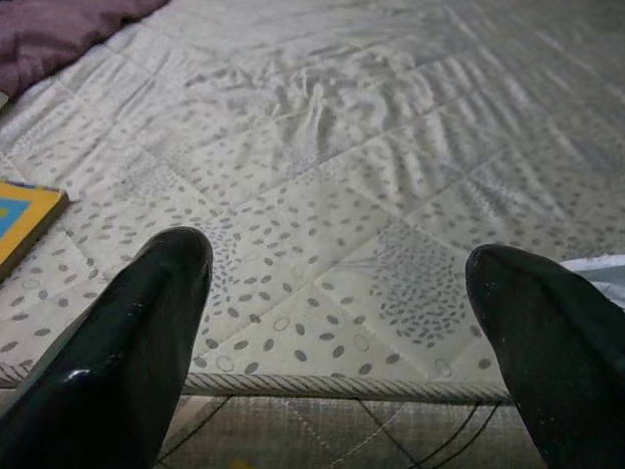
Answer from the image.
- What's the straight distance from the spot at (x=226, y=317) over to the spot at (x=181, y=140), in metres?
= 0.225
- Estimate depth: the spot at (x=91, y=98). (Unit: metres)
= 0.464
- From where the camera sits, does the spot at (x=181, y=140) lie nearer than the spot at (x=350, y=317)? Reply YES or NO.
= NO.
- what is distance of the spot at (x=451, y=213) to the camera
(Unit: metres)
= 0.336
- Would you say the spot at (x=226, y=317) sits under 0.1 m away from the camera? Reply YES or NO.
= NO.
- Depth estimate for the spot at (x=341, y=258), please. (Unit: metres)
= 0.294
